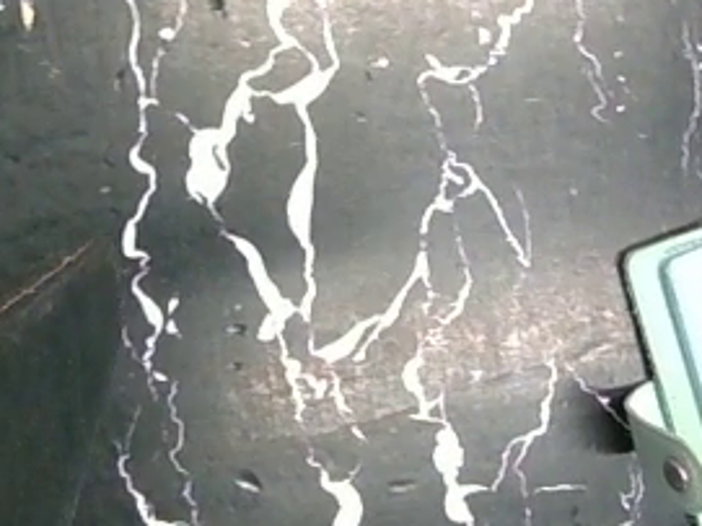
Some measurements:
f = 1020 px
Tell me the distance between the camera and point x=299, y=53.
A: 0.29m B: 0.41m
-> A
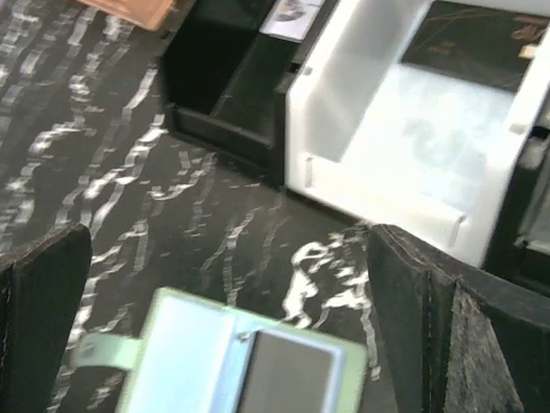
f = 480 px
Tell me the distance between the camera and point x=343, y=157.
A: 0.32m B: 0.71m C: 1.56m
-> A
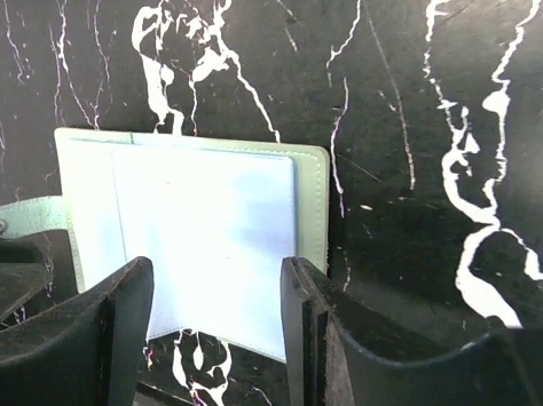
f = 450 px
Tell me the distance between the camera and point x=230, y=28.
A: 0.06m B: 0.19m C: 0.33m D: 0.10m
-> B
